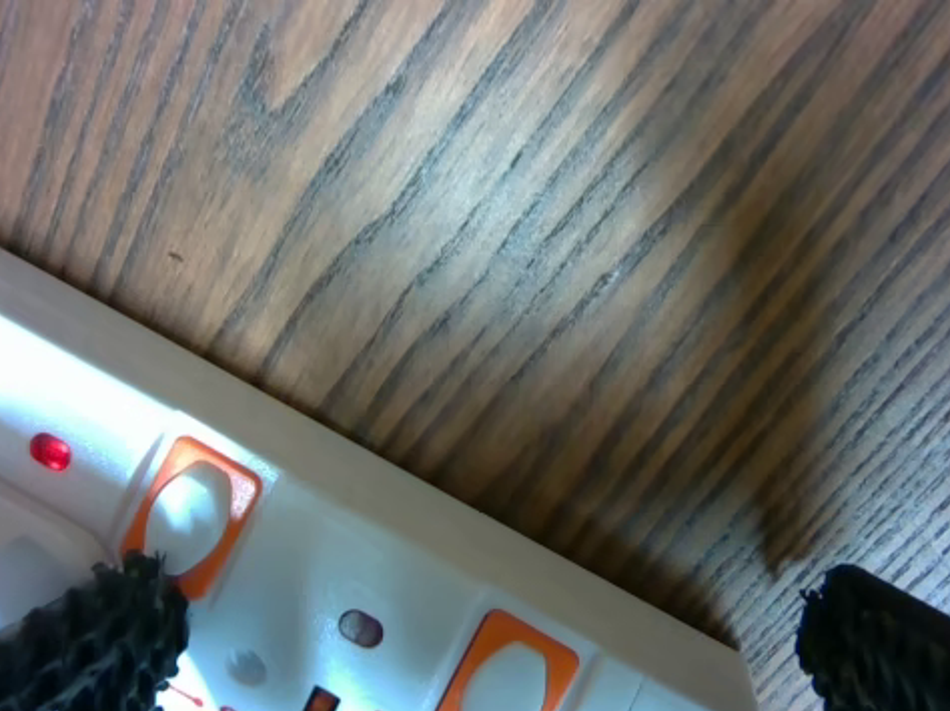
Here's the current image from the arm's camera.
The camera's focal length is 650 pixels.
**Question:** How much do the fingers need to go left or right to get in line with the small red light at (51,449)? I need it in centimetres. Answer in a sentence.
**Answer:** I need to move sideways to line up with the small red light at (51,449), and the move is 7 cm to the left.

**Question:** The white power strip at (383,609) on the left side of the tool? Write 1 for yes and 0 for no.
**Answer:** 1

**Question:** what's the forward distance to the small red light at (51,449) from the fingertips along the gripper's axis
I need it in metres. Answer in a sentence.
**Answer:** Moving straight along its axis, the tool tip reaches the level of the small red light at (51,449) after 0.01 m.

